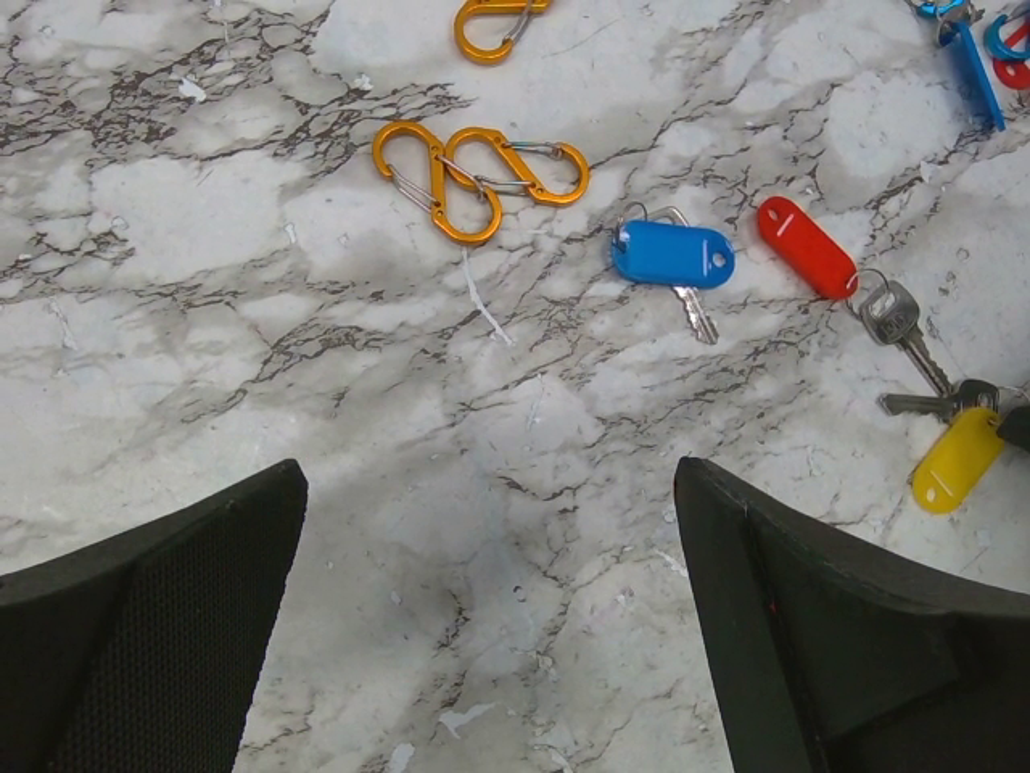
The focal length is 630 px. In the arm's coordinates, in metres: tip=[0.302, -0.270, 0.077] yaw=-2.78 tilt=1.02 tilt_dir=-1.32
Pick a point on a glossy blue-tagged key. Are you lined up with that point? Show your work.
Glossy blue-tagged key: pixel (652, 253)
Where the gripper would land if lowered straight down: (464, 475)
Gap right in the image: about 0.065 m
Gap up in the image: about 0.078 m
Image right, in the arm's axes = (cos(yaw), sin(yaw)) = (cos(-2.78), sin(-2.78)) = (-0.935, -0.354)
Image up, in the arm's axes = (-sin(yaw), cos(yaw)) = (0.354, -0.935)
Move = gap right * image right + gap up * image up = 0.065 * (-0.935, -0.354) + 0.078 * (0.354, -0.935) = (-0.033, -0.096) m
Goal = tip + move = (0.302, -0.270) + (-0.033, -0.096) = (0.269, -0.366) m
Length of the move = sqrt((-0.033)^2 + (-0.096)^2) = 0.102 m
Lined up (within 0.02 m)? 0.102 >= 0.02, so no
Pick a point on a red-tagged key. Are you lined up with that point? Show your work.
Red-tagged key: pixel (789, 229)
Where the gripper would land if lowered straight down: (464, 475)
Gap right in the image: about 0.120 m
Gap up in the image: about 0.091 m
Image right, in the arm's axes = (cos(yaw), sin(yaw)) = (cos(-2.78), sin(-2.78)) = (-0.935, -0.354)
Image up, in the arm's axes = (-sin(yaw), cos(yaw)) = (0.354, -0.935)
Move = gap right * image right + gap up * image up = 0.120 * (-0.935, -0.354) + 0.091 * (0.354, -0.935) = (-0.080, -0.128) m
Goal = tip + move = (0.302, -0.270) + (-0.080, -0.128) = (0.222, -0.398) m
Length of the move = sqrt((-0.080)^2 + (-0.128)^2) = 0.151 m
Lined up (within 0.02 m)? 0.151 >= 0.02, so no
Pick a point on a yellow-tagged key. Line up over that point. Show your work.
Yellow-tagged key: pixel (963, 454)
Where the gripper would land if lowered straight down: (464, 475)
Gap right in the image: about 0.192 m
Gap up in the image: about 0.008 m
Image right, in the arm's axes = (cos(yaw), sin(yaw)) = (cos(-2.78), sin(-2.78)) = (-0.935, -0.354)
Image up, in the arm's axes = (-sin(yaw), cos(yaw)) = (0.354, -0.935)
Move = gap right * image right + gap up * image up = 0.192 * (-0.935, -0.354) + 0.008 * (0.354, -0.935) = (-0.177, -0.075) m
Goal = tip + move = (0.302, -0.270) + (-0.177, -0.075) = (0.125, -0.345) m
Length of the move = sqrt((-0.177)^2 + (-0.075)^2) = 0.192 m
Lined up before the move (within 0.02 m)? 0.192 >= 0.02, so no
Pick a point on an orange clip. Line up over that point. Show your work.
Orange clip: pixel (430, 200)
Where the gripper would land if lowered straight down: (464, 475)
Gap right in the image: about -0.013 m
Gap up in the image: about 0.094 m
Image right, in the arm's axes = (cos(yaw), sin(yaw)) = (cos(-2.78), sin(-2.78)) = (-0.935, -0.354)
Image up, in the arm's axes = (-sin(yaw), cos(yaw)) = (0.354, -0.935)
Move = gap right * image right + gap up * image up = -0.013 * (-0.935, -0.354) + 0.094 * (0.354, -0.935) = (0.045, -0.083) m
Goal = tip + move = (0.302, -0.270) + (0.045, -0.083) = (0.347, -0.353) m
Length of the move = sqrt(0.045^2 + (-0.083)^2) = 0.094 m
Lined up before the move (within 0.02 m)? 0.094 >= 0.02, so no
